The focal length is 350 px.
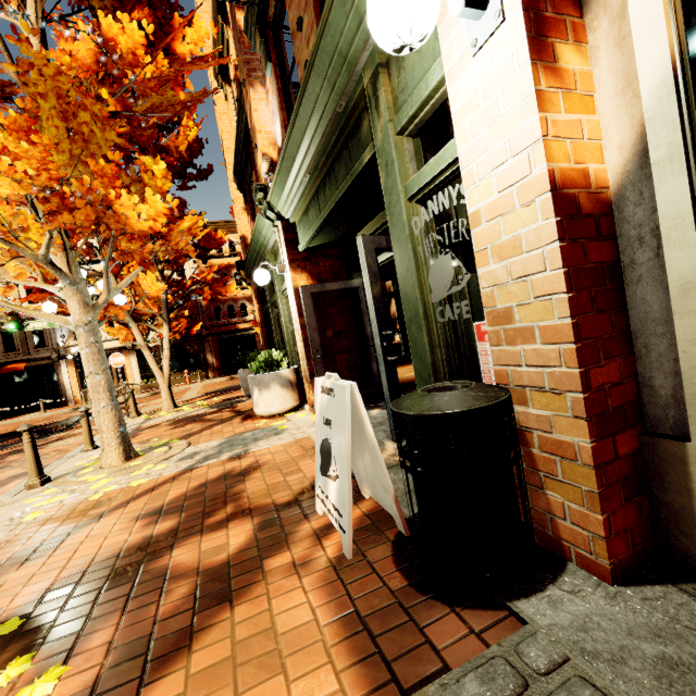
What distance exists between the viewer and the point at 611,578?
1533mm

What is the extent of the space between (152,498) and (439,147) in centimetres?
481

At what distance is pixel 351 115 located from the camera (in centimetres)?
340

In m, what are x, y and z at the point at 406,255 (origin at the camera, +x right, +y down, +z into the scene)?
(0.47, -0.76, 2.83)

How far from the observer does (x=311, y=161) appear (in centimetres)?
433

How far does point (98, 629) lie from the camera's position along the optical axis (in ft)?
6.17

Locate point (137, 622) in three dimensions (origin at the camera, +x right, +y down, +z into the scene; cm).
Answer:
(-114, 149, 189)

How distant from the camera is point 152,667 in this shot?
1581 millimetres

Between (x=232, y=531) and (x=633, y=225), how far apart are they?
311 cm

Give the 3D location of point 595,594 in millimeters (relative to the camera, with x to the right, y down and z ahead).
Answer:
(1075, 1070, 1512)

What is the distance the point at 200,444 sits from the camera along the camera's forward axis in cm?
558

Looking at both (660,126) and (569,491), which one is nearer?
(660,126)

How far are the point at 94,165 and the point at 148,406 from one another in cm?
1289

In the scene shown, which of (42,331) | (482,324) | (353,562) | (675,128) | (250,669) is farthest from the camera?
(42,331)

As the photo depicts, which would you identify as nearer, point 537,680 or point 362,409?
point 537,680

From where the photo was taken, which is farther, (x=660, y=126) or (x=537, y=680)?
(x=660, y=126)

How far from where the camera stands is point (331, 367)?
634 cm

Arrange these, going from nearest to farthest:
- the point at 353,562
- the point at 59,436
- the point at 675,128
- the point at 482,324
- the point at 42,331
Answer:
the point at 675,128 < the point at 353,562 < the point at 482,324 < the point at 59,436 < the point at 42,331

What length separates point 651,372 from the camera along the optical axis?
1.58 m

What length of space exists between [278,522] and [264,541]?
0.24 m

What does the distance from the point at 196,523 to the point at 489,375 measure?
2625 mm

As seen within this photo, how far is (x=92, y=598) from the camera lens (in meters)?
2.15

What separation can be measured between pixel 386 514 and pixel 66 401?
28715mm
